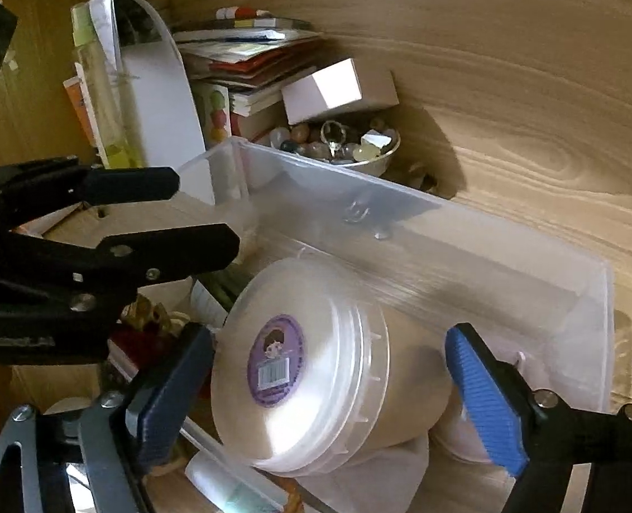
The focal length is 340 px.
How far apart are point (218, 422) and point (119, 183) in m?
0.126

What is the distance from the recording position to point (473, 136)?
0.863ft

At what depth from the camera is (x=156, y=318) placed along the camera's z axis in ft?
0.506

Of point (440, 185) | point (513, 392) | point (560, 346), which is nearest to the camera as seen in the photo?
point (513, 392)

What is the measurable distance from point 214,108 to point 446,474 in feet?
0.991

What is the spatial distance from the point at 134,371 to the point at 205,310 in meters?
0.063

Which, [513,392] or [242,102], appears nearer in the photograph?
[513,392]

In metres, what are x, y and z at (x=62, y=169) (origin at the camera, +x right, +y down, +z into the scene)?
(-0.130, -0.042, 0.137)

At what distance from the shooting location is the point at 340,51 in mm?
280

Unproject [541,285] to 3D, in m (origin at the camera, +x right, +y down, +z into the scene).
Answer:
(0.125, 0.018, 0.162)

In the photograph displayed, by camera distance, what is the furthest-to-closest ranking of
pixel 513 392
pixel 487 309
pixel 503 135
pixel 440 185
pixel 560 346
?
pixel 440 185
pixel 503 135
pixel 487 309
pixel 560 346
pixel 513 392

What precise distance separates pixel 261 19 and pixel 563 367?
33.6 cm

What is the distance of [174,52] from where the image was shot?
206 mm

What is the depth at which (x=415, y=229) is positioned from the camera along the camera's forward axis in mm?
191

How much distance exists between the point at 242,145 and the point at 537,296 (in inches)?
8.46

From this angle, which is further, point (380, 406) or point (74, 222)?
point (74, 222)

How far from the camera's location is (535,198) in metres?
0.261

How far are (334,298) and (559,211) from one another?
27.3 centimetres

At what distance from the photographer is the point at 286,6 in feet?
0.894

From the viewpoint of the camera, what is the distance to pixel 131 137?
0.325m

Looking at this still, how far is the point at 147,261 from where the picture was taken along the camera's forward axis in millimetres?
104

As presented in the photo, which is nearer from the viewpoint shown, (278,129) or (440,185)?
(278,129)

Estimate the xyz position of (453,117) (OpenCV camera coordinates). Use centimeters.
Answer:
(11.8, -11.9, 26.4)
